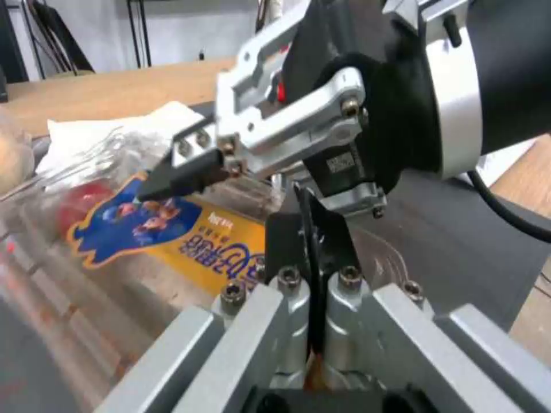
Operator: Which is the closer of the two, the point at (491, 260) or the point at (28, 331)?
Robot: The point at (28, 331)
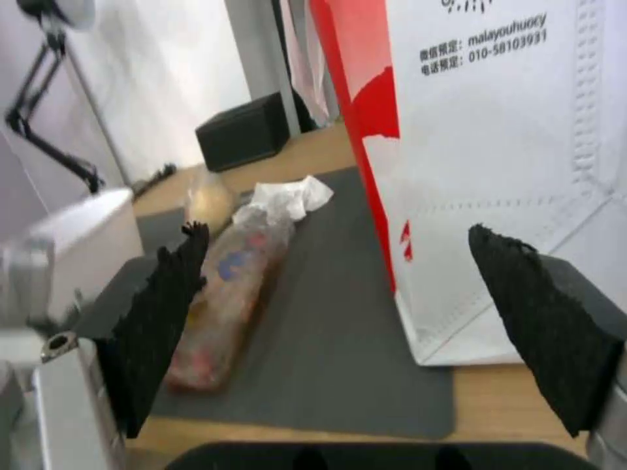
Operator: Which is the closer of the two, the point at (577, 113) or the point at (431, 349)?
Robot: The point at (577, 113)
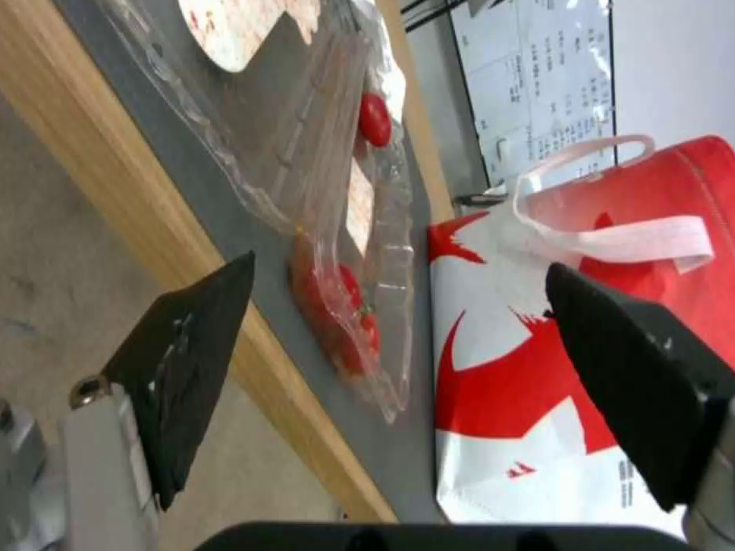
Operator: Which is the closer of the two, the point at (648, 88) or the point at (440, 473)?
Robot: The point at (440, 473)
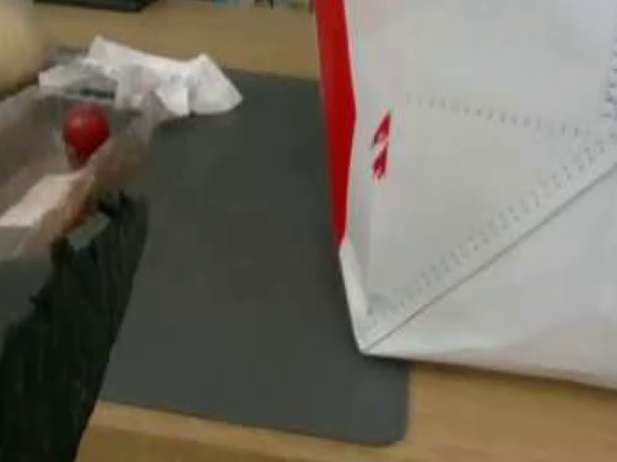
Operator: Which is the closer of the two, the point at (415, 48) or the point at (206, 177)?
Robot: The point at (415, 48)
